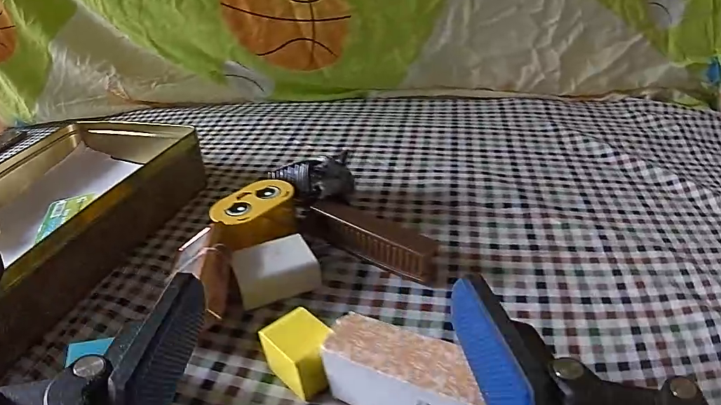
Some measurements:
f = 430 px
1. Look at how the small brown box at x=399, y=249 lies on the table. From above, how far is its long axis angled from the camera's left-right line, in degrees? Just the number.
38
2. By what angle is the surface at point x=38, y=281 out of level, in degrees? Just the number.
90
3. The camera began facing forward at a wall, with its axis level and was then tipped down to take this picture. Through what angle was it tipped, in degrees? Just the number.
32
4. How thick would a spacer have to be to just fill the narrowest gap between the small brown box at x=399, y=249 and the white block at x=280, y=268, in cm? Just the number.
2
